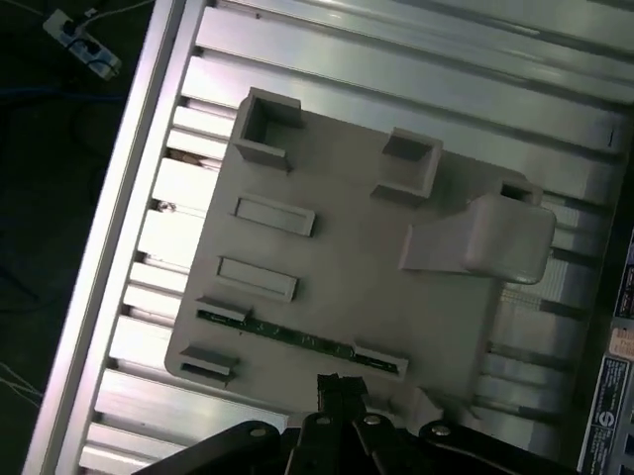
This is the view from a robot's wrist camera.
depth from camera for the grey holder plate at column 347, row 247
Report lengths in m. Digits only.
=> 0.279
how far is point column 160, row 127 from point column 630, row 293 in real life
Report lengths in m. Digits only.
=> 0.348
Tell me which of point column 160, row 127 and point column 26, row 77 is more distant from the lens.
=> point column 26, row 77
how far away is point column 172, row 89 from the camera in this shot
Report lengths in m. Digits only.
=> 0.290
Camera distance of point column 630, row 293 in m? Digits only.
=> 0.260
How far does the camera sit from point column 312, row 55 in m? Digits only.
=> 0.292
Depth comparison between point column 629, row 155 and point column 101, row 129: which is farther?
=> point column 101, row 129
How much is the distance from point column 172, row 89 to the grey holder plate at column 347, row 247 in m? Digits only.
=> 0.175
